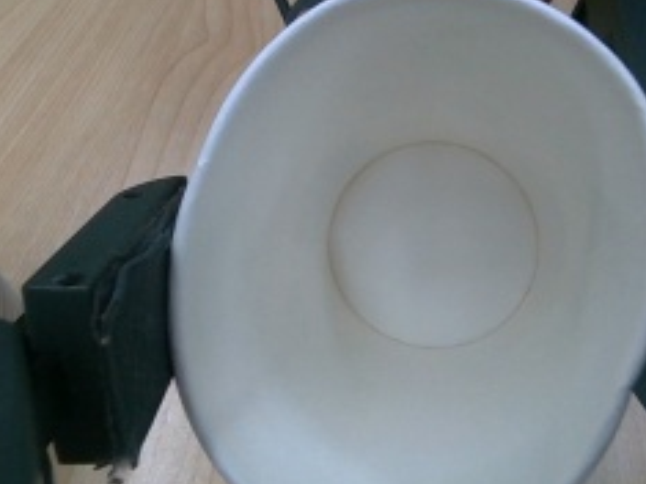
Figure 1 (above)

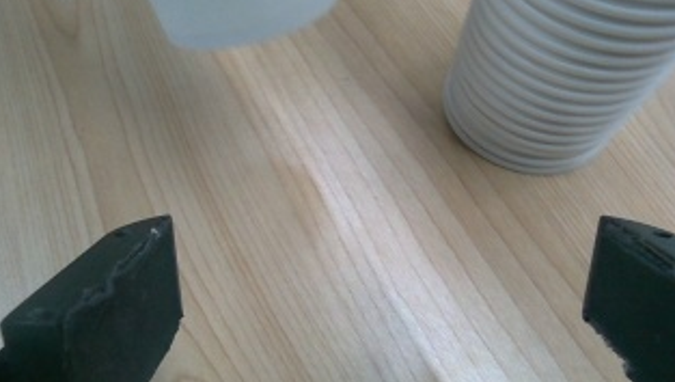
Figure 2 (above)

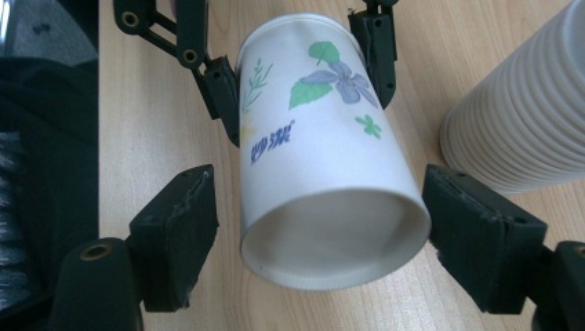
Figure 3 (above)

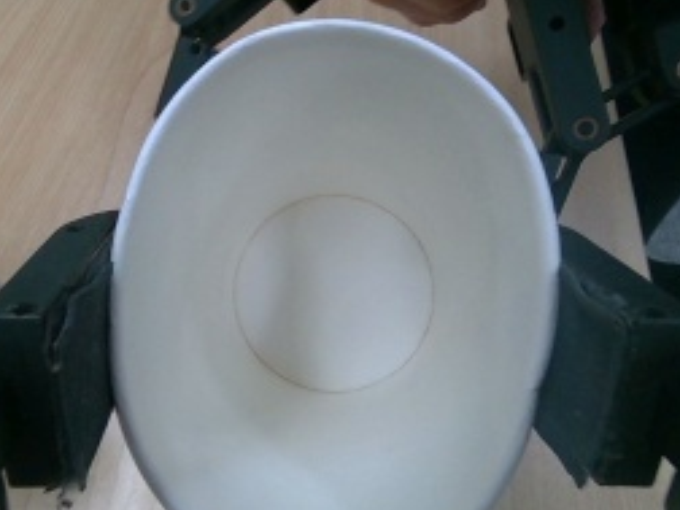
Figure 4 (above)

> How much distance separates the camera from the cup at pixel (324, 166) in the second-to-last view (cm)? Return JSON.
{"value_cm": 7.1}
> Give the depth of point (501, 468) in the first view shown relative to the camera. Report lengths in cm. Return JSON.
{"value_cm": 8.5}
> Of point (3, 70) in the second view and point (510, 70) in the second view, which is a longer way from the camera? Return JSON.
{"value": "point (3, 70) in the second view"}
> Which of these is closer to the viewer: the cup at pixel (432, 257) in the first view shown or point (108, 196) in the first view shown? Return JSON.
{"value": "cup at pixel (432, 257) in the first view shown"}
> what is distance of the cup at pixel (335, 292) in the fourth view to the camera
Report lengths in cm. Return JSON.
{"value_cm": 12.6}
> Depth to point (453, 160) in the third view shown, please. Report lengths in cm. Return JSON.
{"value_cm": 19.4}
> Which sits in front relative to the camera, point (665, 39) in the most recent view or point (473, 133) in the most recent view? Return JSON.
{"value": "point (473, 133) in the most recent view"}
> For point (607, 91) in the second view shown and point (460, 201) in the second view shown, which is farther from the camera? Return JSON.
{"value": "point (460, 201) in the second view shown"}
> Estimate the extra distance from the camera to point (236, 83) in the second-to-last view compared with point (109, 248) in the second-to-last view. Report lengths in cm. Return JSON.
{"value_cm": 6.0}
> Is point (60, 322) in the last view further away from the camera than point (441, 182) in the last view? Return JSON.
{"value": false}
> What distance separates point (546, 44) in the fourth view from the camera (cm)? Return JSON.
{"value_cm": 13.4}
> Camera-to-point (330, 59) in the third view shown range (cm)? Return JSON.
{"value_cm": 9.9}
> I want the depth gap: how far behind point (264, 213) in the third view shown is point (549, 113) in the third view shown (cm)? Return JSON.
{"value_cm": 4.9}
